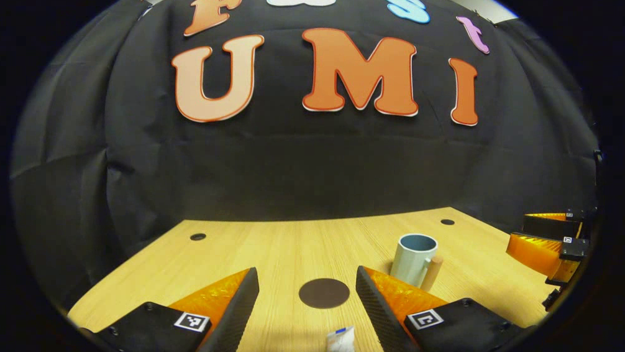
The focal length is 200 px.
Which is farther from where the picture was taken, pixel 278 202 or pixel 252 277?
pixel 278 202

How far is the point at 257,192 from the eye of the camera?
62.8cm

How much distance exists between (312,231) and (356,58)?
2.091ft

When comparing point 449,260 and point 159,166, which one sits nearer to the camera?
point 449,260

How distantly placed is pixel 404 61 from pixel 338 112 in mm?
347

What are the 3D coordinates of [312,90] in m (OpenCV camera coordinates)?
(0.001, -0.296, 0.556)

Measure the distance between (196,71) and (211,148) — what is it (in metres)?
0.315

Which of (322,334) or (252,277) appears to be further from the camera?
(322,334)

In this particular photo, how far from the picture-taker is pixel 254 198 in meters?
0.631

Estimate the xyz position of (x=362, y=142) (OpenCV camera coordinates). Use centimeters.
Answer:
(16.3, -12.6, 62.6)

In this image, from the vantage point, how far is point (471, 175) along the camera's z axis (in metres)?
0.685

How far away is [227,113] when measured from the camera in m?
0.551

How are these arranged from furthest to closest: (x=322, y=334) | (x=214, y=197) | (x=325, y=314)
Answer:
1. (x=214, y=197)
2. (x=325, y=314)
3. (x=322, y=334)

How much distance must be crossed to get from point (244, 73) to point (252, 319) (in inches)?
27.25

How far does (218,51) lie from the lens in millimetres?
482

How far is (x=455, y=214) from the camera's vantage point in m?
0.610

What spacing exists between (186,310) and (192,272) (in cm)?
35.8

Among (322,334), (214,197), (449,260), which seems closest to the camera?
(322,334)

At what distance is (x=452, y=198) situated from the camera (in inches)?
27.91

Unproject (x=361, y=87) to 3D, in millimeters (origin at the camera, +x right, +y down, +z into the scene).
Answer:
(159, -322, 565)

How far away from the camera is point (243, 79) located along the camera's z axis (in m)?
0.523

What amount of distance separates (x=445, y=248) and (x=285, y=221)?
20.19 inches

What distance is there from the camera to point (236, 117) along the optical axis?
56.2 cm
